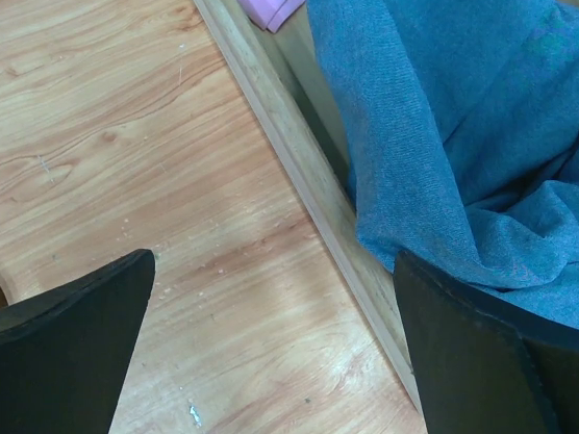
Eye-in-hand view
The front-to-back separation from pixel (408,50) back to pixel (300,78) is 64 mm.
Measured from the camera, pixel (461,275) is 168 mm away.
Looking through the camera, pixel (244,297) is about 267 mm away.
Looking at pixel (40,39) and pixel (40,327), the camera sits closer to pixel (40,327).
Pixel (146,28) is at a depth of 287 mm.
